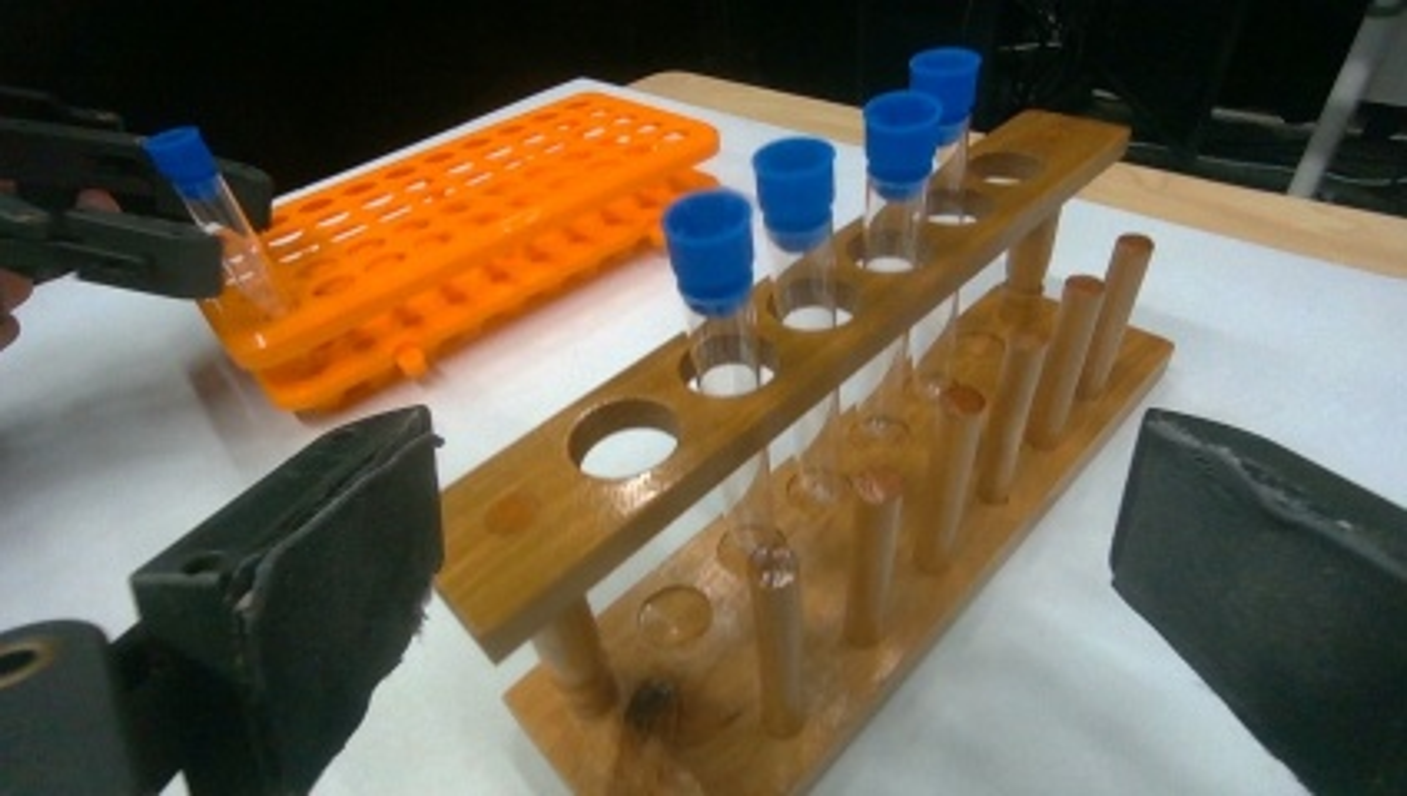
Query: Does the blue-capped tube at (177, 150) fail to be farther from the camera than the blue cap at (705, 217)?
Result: no
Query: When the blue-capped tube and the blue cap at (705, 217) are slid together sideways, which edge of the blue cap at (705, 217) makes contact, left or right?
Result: left
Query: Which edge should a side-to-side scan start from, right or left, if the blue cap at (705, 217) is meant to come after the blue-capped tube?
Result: left
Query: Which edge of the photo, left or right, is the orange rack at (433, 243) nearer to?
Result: left
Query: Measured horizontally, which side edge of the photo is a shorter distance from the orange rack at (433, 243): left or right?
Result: left
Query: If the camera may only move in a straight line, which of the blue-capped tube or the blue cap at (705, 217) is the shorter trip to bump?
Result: the blue cap
